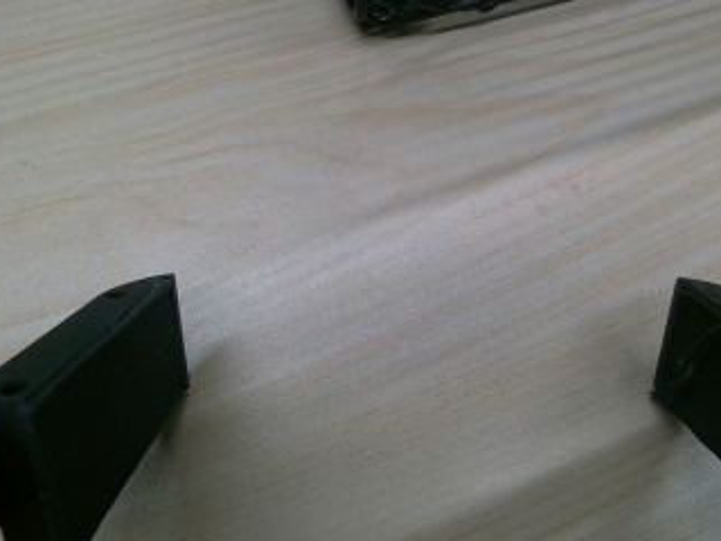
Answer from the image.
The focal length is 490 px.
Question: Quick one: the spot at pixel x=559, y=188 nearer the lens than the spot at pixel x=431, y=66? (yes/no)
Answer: yes

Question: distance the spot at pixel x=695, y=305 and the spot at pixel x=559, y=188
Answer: 2.1 inches

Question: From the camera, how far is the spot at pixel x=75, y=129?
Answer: 5.2 inches

